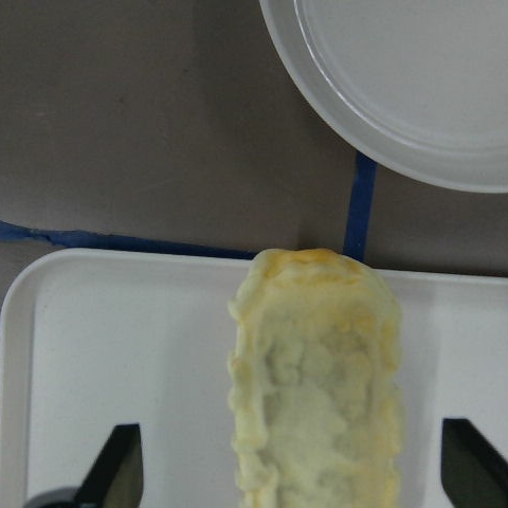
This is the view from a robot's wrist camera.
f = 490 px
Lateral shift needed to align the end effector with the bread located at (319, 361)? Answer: Right: 1.3 centimetres
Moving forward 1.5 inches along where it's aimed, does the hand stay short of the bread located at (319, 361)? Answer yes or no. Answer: No
